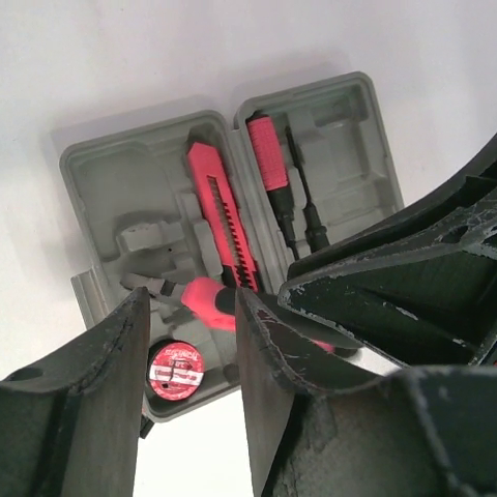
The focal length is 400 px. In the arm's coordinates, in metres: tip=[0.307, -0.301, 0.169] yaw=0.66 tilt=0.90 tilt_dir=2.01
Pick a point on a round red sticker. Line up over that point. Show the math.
Round red sticker: pixel (177, 364)
Where the gripper would land: (141, 274)
Offset right in the picture ≈ 0.025 m
Offset up in the picture ≈ -0.065 m
Picture right, in the arm's axes = (cos(yaw), sin(yaw)) = (cos(0.66), sin(0.66)) = (0.790, 0.613)
Picture up, in the arm's axes = (-sin(yaw), cos(yaw)) = (-0.613, 0.790)
Move = offset right × picture right + offset up × picture up = 0.025 × (0.790, 0.613) + (-0.065) × (-0.613, 0.790) = (0.060, -0.036) m
Target = tip + move = (0.307, -0.301) + (0.060, -0.036) = (0.367, -0.337) m
Distance to move = √(0.060² + (-0.036)²) = 0.070 m
Lined up before the move (within 0.02 m)? 0.070 ≥ 0.02, so no
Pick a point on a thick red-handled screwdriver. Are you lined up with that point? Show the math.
Thick red-handled screwdriver: pixel (264, 140)
Where the gripper would land: (141, 274)
Offset right in the picture ≈ 0.089 m
Offset up in the picture ≈ 0.097 m
Picture right, in the arm's axes = (cos(yaw), sin(yaw)) = (cos(0.66), sin(0.66)) = (0.790, 0.613)
Picture up, in the arm's axes = (-sin(yaw), cos(yaw)) = (-0.613, 0.790)
Move = offset right × picture right + offset up × picture up = 0.089 × (0.790, 0.613) + 0.097 × (-0.613, 0.790) = (0.011, 0.131) m
Target = tip + move = (0.307, -0.301) + (0.011, 0.131) = (0.318, -0.170) m
Distance to move = √(0.011² + 0.131²) = 0.131 m
Lined up (within 0.02 m)? 0.131 ≥ 0.02, so no
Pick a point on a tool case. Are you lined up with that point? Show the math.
Tool case: pixel (128, 181)
Where the gripper would land: (141, 274)
Offset right in the picture ≈ -0.007 m
Offset up in the picture ≈ 0.066 m
Picture right, in the arm's axes = (cos(yaw), sin(yaw)) = (cos(0.66), sin(0.66)) = (0.790, 0.613)
Picture up, in the arm's axes = (-sin(yaw), cos(yaw)) = (-0.613, 0.790)
Move = offset right × picture right + offset up × picture up = -0.007 × (0.790, 0.613) + 0.066 × (-0.613, 0.790) = (-0.046, 0.048) m
Target = tip + move = (0.307, -0.301) + (-0.046, 0.048) = (0.261, -0.253) m
Distance to move = √((-0.046)² + 0.048²) = 0.066 m
Lined up (within 0.02 m)? 0.066 ≥ 0.02, so no
